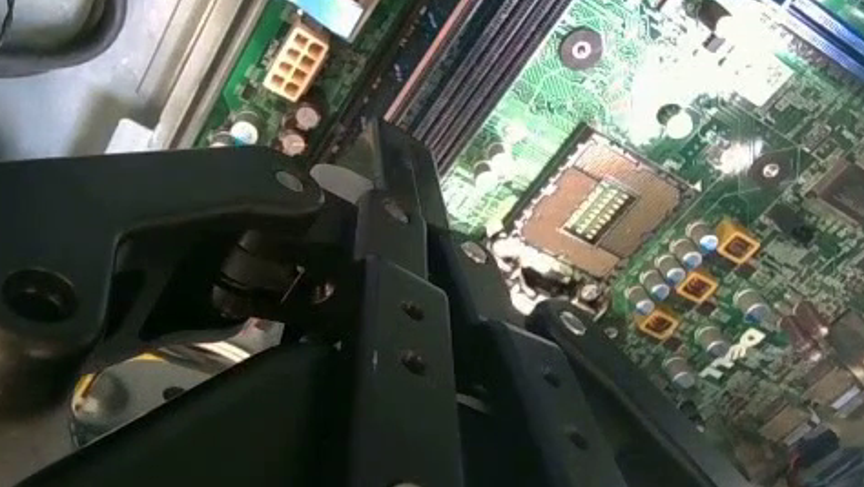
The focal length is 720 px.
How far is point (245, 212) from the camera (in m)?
0.100
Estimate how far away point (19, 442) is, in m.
0.065
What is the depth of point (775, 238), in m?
0.233
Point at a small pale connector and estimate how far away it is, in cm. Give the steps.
Position in the image: (299, 61)
Edge pixels: (278, 51), (318, 73)
Size in pixels = sqrt((318 - 278)**2 + (73 - 51)**2) = 46 px
Physical size ~ 1.2 cm
Depth = focal length * physical size / size in pixels = 720 * 1.2 / 46 = 18.8 cm
